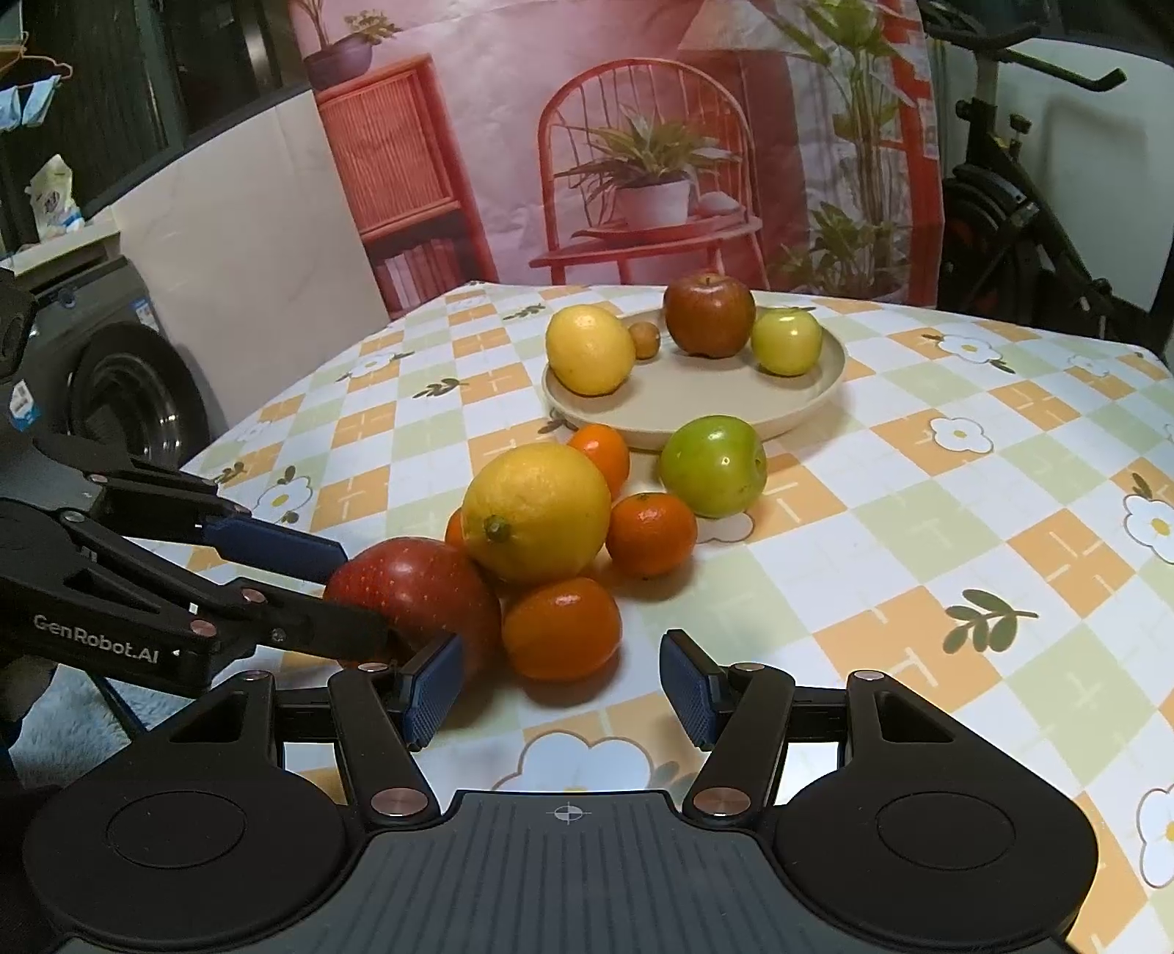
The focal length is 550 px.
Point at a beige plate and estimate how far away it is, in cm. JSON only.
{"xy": [674, 389], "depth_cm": 34.4}
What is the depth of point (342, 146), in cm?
71.9
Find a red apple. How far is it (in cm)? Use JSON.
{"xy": [425, 588], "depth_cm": 17.7}
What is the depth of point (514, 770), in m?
0.17
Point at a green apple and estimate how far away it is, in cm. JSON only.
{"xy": [715, 461], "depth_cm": 22.0}
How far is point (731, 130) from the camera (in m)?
0.80
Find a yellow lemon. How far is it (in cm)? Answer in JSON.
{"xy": [536, 514], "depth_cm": 18.2}
